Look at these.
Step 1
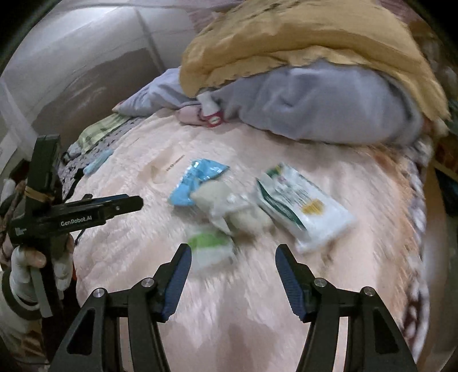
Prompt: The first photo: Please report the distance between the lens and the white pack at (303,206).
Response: Estimated at 18.0 cm.

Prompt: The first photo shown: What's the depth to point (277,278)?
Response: Roughly 16.3 cm.

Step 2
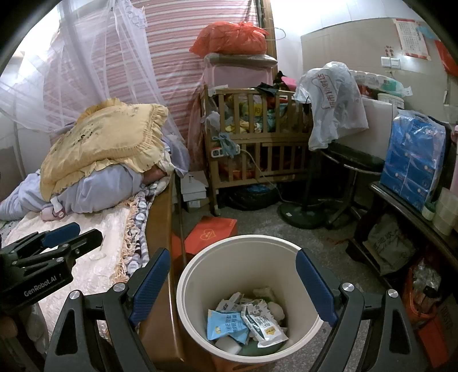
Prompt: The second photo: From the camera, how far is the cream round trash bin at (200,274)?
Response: Looks like 33.9 cm.

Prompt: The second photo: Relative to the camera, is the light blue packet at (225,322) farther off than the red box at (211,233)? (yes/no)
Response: no

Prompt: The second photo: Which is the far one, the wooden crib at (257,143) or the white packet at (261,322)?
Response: My answer is the wooden crib.

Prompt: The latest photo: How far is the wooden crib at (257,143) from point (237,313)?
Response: I'd say 95.3 cm.

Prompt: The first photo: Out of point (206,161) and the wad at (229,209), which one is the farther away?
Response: Looks like point (206,161).

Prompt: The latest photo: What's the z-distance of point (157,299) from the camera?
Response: Approximately 25.3 cm.

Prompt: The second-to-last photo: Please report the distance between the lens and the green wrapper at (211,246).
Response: 20.0 cm from the camera.

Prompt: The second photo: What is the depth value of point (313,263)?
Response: 9.3 cm from the camera.

